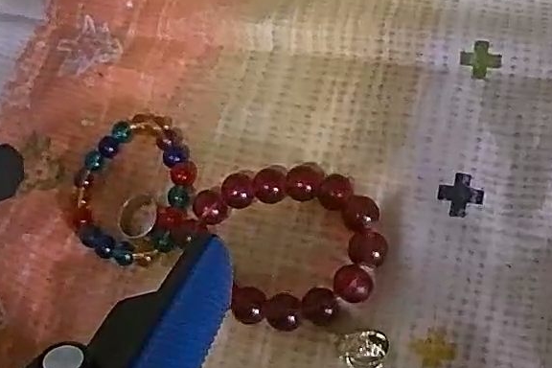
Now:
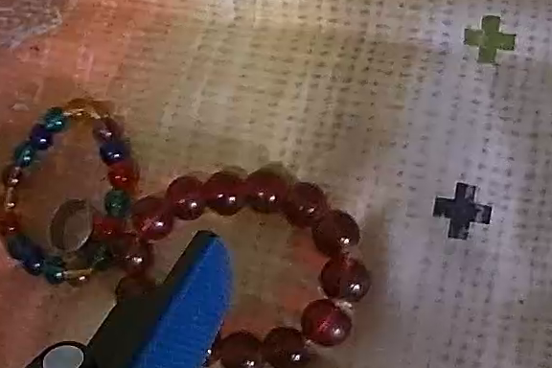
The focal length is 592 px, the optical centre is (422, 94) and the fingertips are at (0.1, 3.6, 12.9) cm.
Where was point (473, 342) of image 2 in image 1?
[471, 297]
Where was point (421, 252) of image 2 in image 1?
[427, 226]
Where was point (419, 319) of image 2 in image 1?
[427, 279]
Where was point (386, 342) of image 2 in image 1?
[401, 297]
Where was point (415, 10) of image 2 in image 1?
[420, 38]
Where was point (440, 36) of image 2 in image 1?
[440, 59]
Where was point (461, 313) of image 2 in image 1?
[460, 274]
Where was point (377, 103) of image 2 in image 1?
[390, 112]
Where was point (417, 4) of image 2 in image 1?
[421, 34]
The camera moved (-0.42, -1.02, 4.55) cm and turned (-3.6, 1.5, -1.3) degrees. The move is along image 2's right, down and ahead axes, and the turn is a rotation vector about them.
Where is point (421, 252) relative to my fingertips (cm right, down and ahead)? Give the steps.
Match in image 1: (427, 226)
Lens distortion: small
Without the rotation = (427, 226) rotated by (3.6, -1.5, 1.3) degrees = (409, 187)
Shift in y = 187 − 252 = -65 px
Pixels from centre = 187 − 94 = 93 px
Depth = (focal length × move down − pixels from centre × move ahead) ÷ shift = (592 × (-1.02) − 93 × 4.55) ÷ (-65) = (-603.84 − 423.15) ÷ (-65) = -1026.99 ÷ (-65) = 15.8 cm
Right of the camera = (x − centre x) × depth ÷ focal length = (421 − 422) × 15.8 ÷ 592 = 0.0 cm
Down from the camera = (y − centre y) × depth ÷ focal length = (252 − 94) × 15.8 ÷ 592 = 4.2 cm
Offset = (right, down, depth) − fingertips = (0.0, 4.2, 15.8) − (0.1, 3.6, 12.9) = (-0.1, 0.6, 2.9) cm
Between the fingers? no
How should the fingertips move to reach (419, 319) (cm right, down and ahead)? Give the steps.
Match in image 1: (427, 279)
Lens distortion: large, but it mostly cancels out here
Without the rotation = (427, 279) rotated by (3.6, -1.5, 1.3) degrees = (408, 239)
Shift in y = 239 − 319 = -80 px
Pixels from centre = 239 − 94 = 145 px
Depth = (focal length × move down − pixels from centre × move ahead) ÷ shift = (592 × (-1.02) − 145 × 4.55) ÷ (-80) = (-603.84 − 659.75) ÷ (-80) = -1263.59 ÷ (-80) = 15.8 cm
Right of the camera ≈ -0.1 cm
Down from the camera ≈ 6.3 cm
Offset = (right, down, depth) − fingertips = (-0.1, 6.3, 15.8) − (0.1, 3.6, 12.9) = (-0.2, 2.7, 2.9) cm
Between the fingers? no
